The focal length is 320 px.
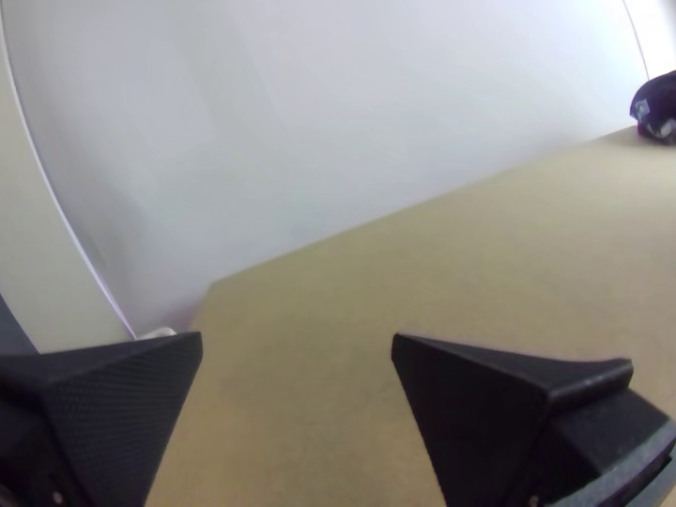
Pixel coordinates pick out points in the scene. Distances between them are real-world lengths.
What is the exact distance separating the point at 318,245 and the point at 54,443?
46.1 cm

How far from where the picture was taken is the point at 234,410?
0.783 ft

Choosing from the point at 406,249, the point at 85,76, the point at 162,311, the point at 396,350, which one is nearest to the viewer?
the point at 396,350

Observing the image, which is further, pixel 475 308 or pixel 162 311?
pixel 162 311

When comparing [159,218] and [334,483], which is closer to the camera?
[334,483]

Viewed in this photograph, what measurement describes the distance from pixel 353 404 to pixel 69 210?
2.640ft

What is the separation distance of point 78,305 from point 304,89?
0.848 m

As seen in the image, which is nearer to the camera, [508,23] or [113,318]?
[508,23]

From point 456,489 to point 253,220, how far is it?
63.9 centimetres

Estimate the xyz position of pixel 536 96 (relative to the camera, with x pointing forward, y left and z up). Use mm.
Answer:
(610, -495, 376)

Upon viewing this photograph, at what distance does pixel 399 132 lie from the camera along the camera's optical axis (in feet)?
2.017

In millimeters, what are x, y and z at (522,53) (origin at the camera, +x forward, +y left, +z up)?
(567, -455, 465)

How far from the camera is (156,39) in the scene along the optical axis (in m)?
0.474

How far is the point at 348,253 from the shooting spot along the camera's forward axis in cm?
42.9

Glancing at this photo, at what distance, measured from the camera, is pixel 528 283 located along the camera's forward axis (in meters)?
0.255

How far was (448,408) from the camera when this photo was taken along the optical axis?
0.075 m

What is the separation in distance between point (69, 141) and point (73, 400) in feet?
2.641

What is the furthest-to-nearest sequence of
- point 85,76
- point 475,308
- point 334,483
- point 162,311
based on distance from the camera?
point 162,311 > point 85,76 > point 475,308 > point 334,483

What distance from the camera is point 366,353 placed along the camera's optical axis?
0.257m

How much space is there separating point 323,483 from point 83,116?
0.800 m

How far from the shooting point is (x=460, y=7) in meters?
0.515

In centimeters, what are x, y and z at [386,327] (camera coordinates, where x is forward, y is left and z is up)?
(27.7, -4.3, -6.4)

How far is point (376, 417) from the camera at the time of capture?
0.647 feet
